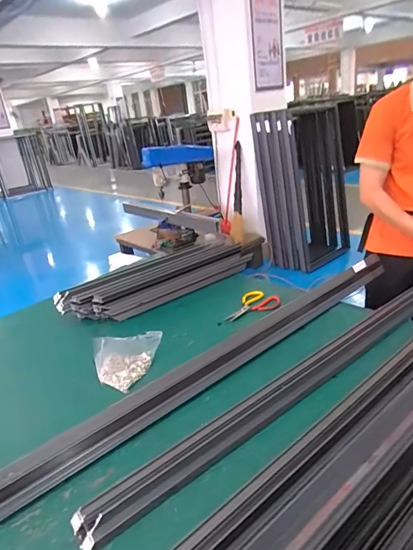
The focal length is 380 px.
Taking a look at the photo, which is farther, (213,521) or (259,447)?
(259,447)

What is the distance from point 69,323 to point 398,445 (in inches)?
40.38

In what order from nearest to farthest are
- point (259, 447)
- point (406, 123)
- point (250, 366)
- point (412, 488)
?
1. point (412, 488)
2. point (259, 447)
3. point (250, 366)
4. point (406, 123)

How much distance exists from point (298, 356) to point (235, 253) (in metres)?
0.621

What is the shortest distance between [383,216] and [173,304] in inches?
33.55

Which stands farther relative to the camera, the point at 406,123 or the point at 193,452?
the point at 406,123

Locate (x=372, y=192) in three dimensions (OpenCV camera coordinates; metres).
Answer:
(0.609, -0.302, 1.402)

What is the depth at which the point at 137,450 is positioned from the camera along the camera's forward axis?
80.1 cm

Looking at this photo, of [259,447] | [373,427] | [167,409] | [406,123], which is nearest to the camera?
[373,427]

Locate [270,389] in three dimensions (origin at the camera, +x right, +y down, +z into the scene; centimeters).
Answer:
(14.4, 26.1, 87.4)

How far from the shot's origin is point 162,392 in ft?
2.896

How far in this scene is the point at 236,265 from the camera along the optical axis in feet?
5.125

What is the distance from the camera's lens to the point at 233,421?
2.593ft

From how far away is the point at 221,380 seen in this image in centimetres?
96.8

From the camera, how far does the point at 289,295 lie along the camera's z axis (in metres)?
1.317

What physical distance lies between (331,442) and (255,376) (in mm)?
258

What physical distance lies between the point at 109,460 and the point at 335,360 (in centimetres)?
57.0

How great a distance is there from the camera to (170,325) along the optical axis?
4.247 ft

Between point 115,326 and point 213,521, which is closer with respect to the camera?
point 213,521

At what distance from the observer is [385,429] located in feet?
2.195

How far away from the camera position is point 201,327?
1.298 m

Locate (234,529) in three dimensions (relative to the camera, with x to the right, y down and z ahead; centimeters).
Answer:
(4.3, 39.3, 59.7)

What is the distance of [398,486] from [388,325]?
1.808 ft
